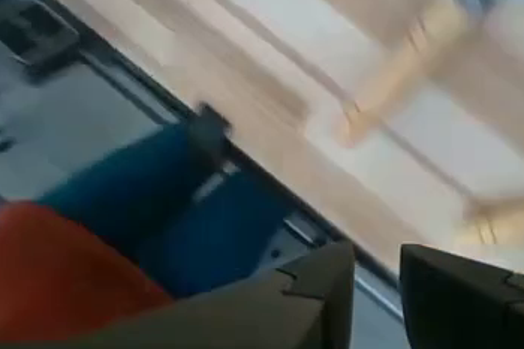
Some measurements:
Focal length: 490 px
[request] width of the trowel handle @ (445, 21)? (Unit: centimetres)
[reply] 1.7 cm.
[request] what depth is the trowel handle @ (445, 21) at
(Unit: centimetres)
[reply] 19.5 cm.
